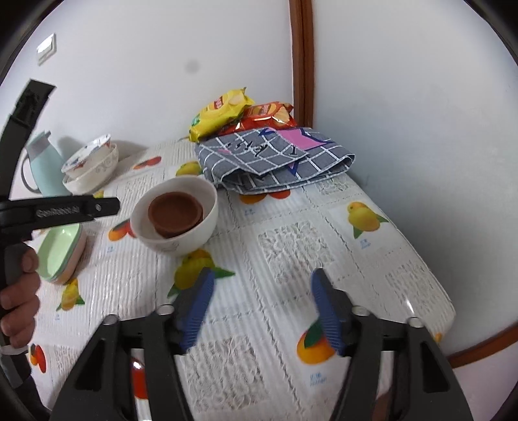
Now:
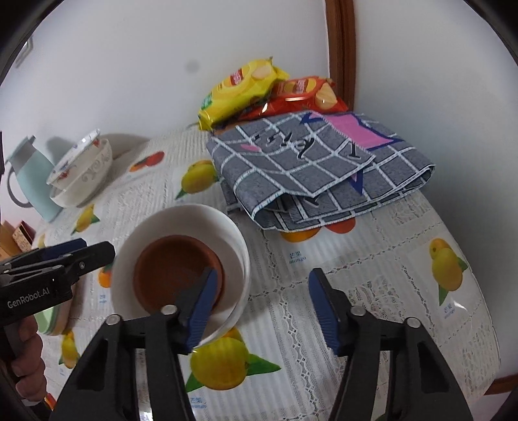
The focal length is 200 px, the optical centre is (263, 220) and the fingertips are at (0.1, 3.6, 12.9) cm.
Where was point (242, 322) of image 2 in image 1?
[211, 242]
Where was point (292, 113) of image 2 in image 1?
[255, 129]
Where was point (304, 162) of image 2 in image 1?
[258, 158]
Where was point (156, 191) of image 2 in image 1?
[156, 180]
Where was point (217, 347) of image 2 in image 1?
[194, 265]
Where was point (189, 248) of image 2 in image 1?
[183, 200]
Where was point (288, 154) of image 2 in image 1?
[248, 154]
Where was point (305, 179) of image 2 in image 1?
[256, 166]
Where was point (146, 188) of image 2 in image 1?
[148, 179]
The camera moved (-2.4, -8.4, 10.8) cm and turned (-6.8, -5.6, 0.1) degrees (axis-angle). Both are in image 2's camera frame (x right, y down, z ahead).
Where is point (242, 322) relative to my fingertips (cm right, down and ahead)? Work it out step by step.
Same point in image 1: (211, 242)
Lens distortion: too large to triangulate
Depth ≈ 15.7 cm
Right of the camera ≈ -1.8 cm
Down from the camera ≈ 8.8 cm
Offset = (right, down, depth) - fingertips = (-1.8, 8.8, 15.7) - (0.1, 3.6, 12.9) = (-1.9, 5.2, 2.8) cm
If I closed now, would that point be between the fingertips? no
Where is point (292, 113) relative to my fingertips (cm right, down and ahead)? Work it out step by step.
Same point in image 1: (255, 129)
Lens distortion: too large to triangulate
Depth ≈ 26.6 cm
Right of the camera ≈ 4.4 cm
Down from the camera ≈ -16.1 cm
Offset = (right, down, depth) - fingertips = (4.4, -16.1, 26.6) - (0.1, 3.6, 12.9) = (4.3, -19.7, 13.7) cm
If I closed now, would that point be between the fingertips? no
